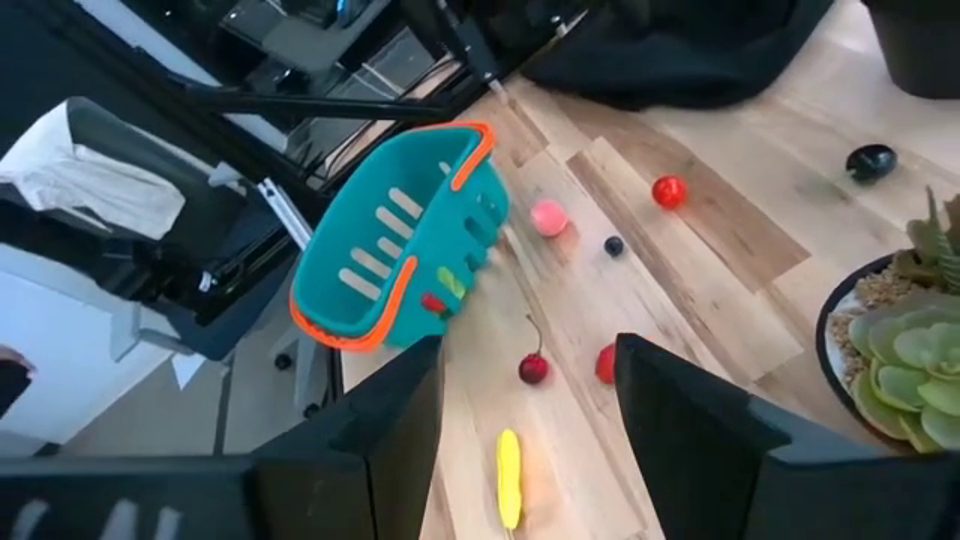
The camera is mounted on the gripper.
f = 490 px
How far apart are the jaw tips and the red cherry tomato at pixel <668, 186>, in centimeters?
31.2 cm

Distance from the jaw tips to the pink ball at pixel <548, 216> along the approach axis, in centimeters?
33.0 cm

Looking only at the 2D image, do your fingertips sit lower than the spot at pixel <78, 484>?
no

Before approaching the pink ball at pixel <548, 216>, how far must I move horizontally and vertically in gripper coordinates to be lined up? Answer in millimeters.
right by 41 mm, down by 52 mm

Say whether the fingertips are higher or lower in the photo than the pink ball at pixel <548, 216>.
lower

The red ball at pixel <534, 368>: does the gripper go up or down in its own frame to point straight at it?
down

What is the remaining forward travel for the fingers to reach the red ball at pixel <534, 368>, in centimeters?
22.6 cm

